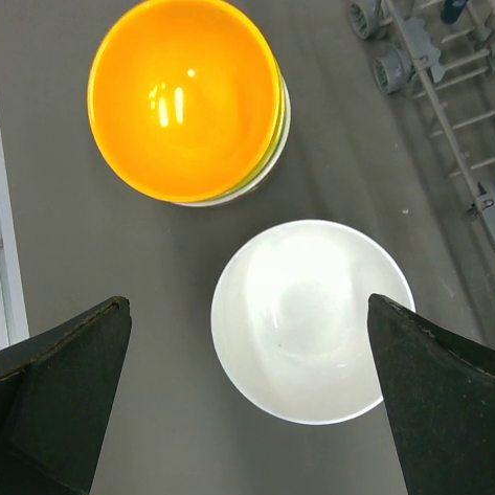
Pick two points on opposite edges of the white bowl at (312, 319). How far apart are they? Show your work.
Real span ≈ 11.8 cm
Opposite edges: (273, 416), (341, 224)
Span in the image = √((341 - 273)² + (416 - 224)²) = 204 px
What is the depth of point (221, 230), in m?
0.318
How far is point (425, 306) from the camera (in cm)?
28.6
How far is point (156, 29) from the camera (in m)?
0.230
